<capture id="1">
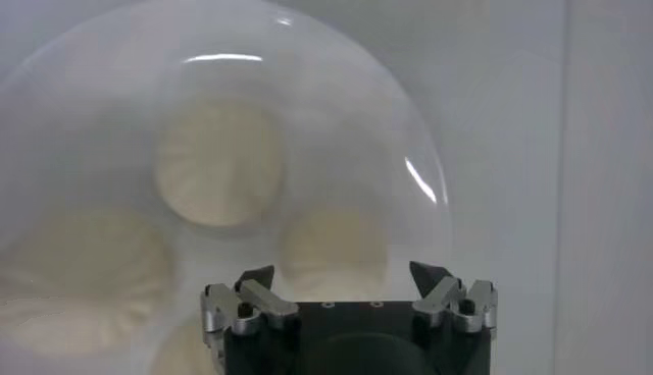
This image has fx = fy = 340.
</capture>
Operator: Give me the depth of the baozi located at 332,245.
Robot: Looks like 250 mm.
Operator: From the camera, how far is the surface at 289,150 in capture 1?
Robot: The depth is 239 mm.
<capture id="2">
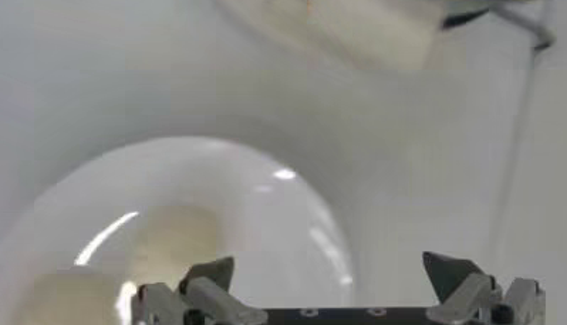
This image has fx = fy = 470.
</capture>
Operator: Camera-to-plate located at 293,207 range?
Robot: The depth is 426 mm.
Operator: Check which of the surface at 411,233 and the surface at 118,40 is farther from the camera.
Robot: The surface at 411,233.
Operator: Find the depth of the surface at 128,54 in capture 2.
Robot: Looks like 390 mm.
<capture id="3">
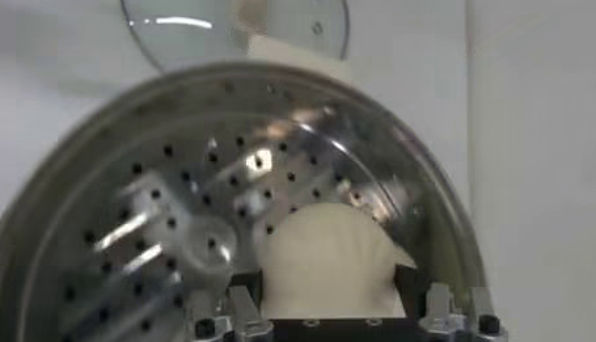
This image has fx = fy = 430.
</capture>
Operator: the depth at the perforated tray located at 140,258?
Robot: Somewhere near 293 mm.
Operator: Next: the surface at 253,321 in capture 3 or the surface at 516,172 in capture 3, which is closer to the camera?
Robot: The surface at 253,321 in capture 3 is closer to the camera.
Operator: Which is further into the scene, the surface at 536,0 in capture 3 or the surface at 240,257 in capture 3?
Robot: It would be the surface at 536,0 in capture 3.
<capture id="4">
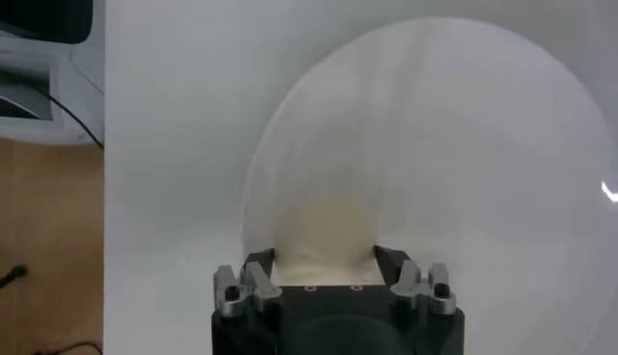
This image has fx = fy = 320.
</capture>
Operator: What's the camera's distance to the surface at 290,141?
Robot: Depth: 231 mm.
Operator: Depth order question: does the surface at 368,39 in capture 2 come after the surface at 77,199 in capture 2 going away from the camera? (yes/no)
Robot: No
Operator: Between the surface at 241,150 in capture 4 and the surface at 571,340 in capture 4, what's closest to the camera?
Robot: That's the surface at 241,150 in capture 4.
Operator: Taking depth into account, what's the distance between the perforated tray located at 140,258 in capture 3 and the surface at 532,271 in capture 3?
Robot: Estimated: 429 mm.
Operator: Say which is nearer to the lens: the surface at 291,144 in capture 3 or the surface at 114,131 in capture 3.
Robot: That would be the surface at 114,131 in capture 3.
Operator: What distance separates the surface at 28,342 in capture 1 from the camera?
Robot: It's about 176 mm away.
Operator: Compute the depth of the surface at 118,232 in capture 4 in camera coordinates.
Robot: That's 229 mm.
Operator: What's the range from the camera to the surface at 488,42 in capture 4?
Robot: About 233 mm.
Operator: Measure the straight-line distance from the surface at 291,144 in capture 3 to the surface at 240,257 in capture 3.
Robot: approx 100 mm
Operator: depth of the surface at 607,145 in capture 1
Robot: 357 mm from the camera.
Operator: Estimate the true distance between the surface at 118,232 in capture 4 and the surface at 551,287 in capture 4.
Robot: They're about 350 mm apart.
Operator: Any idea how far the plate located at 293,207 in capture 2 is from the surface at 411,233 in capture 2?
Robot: The distance is about 146 mm.
